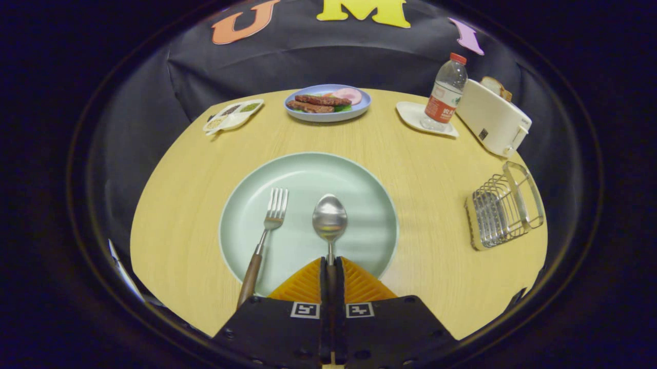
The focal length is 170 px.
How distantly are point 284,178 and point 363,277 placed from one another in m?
0.174

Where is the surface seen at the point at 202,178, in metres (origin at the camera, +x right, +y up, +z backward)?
(-0.245, 0.022, -0.236)

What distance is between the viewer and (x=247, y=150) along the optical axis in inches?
10.89

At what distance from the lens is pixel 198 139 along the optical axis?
32.4 cm

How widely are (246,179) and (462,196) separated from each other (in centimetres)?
32.5

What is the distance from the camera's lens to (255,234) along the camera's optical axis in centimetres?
17.4

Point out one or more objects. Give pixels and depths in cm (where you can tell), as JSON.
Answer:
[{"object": "white toaster", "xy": [493, 120]}, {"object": "fork", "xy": [267, 230], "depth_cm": 17.0}, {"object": "small divided dish", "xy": [233, 115], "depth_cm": 34.2}, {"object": "pale green plate", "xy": [359, 184], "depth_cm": 20.7}, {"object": "spoon", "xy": [329, 218], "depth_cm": 17.7}, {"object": "water bottle", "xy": [445, 92]}]

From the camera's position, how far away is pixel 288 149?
272mm

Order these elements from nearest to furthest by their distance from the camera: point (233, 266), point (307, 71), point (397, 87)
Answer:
1. point (233, 266)
2. point (307, 71)
3. point (397, 87)

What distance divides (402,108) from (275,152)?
32.9 cm

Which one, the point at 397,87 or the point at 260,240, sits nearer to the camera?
the point at 260,240

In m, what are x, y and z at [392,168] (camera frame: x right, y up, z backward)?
(0.092, 0.034, -0.242)

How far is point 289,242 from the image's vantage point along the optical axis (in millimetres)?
172

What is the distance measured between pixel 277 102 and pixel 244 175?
31.0 cm

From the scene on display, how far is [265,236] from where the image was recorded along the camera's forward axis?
0.538 feet

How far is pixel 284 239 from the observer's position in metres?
0.174

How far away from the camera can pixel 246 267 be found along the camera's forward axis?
0.146 m

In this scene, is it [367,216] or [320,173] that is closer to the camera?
[367,216]
